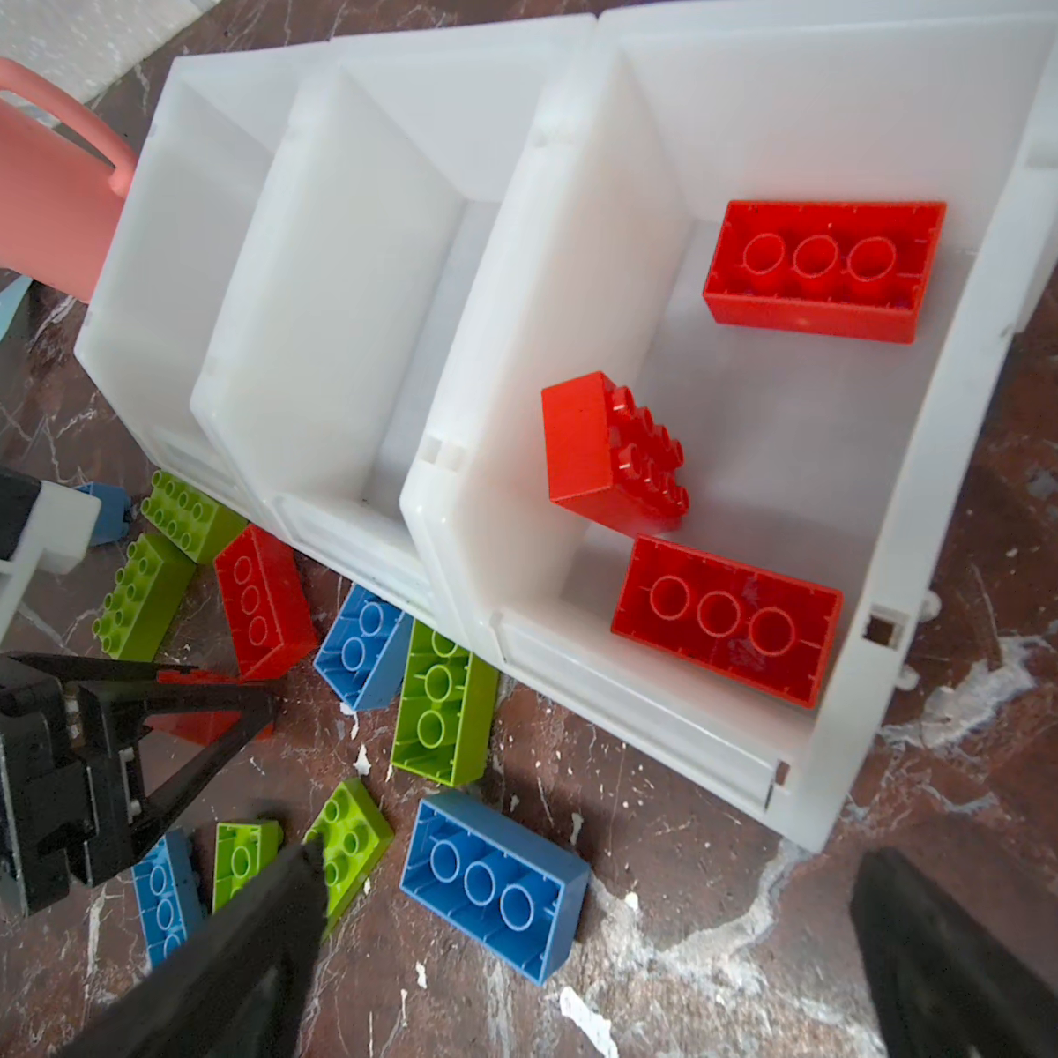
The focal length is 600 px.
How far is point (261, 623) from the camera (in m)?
0.284
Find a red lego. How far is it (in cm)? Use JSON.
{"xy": [817, 266], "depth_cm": 18.8}
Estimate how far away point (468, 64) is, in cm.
19.2
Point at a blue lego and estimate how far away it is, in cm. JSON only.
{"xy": [488, 875], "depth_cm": 21.3}
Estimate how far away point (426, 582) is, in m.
0.208
